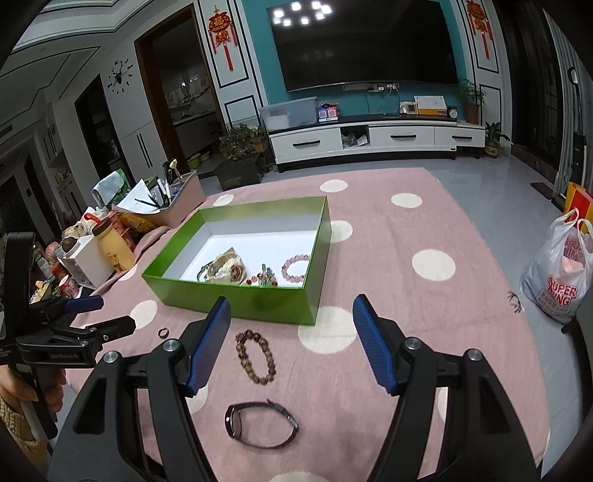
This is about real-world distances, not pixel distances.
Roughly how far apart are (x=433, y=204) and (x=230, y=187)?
1.794 m

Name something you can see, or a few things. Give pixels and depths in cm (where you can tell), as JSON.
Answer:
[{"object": "dark slim watch", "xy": [259, 426], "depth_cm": 17.5}, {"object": "green box", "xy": [237, 300], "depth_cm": 26.9}, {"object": "brown beaded bracelet", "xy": [257, 357]}]

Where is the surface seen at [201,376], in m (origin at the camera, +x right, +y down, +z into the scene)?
(-0.034, 0.051, 0.070)

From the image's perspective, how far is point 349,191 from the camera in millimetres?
531

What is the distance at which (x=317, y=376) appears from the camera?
0.701 ft

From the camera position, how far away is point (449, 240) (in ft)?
1.069

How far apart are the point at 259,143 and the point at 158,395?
2.122m

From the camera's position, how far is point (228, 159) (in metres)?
2.029

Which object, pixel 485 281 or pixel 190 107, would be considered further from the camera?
pixel 190 107

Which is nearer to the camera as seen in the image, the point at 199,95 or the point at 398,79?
the point at 398,79

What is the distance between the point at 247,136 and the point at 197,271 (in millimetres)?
1840

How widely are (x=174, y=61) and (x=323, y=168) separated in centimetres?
368.6

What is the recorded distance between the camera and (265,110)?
168.2cm

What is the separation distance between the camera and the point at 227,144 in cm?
195.3

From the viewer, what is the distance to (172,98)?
10.450ft

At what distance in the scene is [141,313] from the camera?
342 millimetres

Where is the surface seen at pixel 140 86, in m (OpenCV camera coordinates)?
(-1.823, -1.830, 1.782)

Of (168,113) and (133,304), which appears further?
(168,113)
